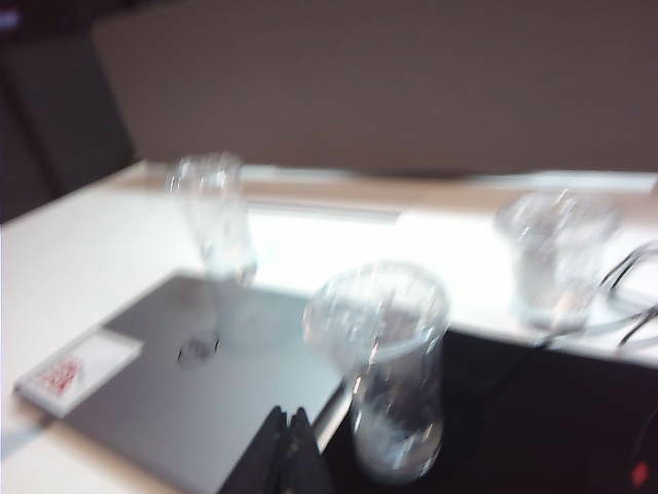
the surface at column 131, row 286 or the surface at column 496, row 344 nearer camera = the surface at column 496, row 344
camera depth of the surface at column 324, row 439 = 36.0 cm
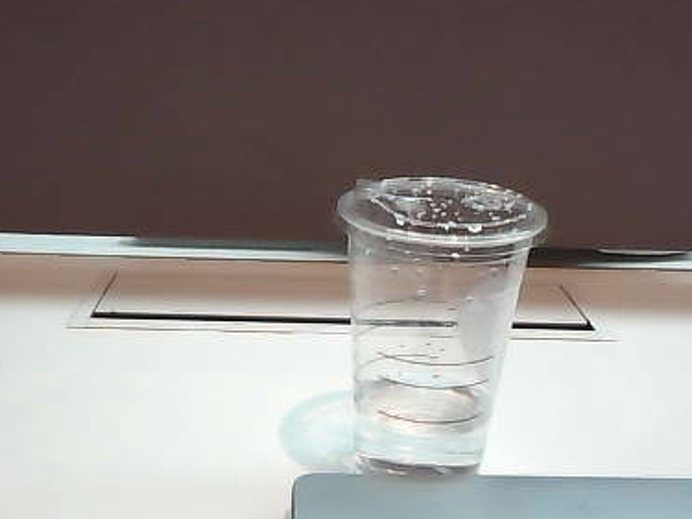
the surface at column 176, row 26 or the surface at column 427, row 241 nearer camera = the surface at column 427, row 241
camera depth of the surface at column 532, row 506 = 38.0 cm
